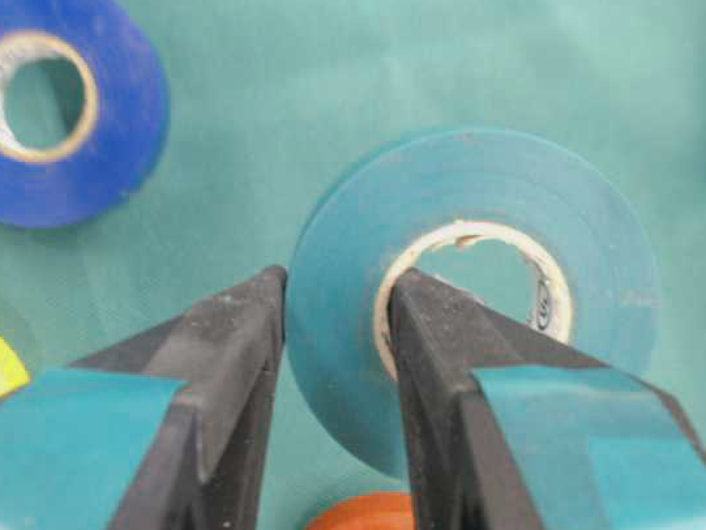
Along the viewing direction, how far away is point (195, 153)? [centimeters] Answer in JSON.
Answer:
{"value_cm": 27.0}
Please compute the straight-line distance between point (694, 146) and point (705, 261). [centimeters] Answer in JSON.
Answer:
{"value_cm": 3.9}
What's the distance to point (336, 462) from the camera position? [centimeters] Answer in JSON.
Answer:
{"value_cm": 28.1}
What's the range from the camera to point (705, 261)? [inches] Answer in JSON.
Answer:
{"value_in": 11.2}
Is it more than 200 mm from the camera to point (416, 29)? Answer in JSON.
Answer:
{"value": true}
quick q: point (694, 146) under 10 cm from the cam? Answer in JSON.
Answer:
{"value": false}
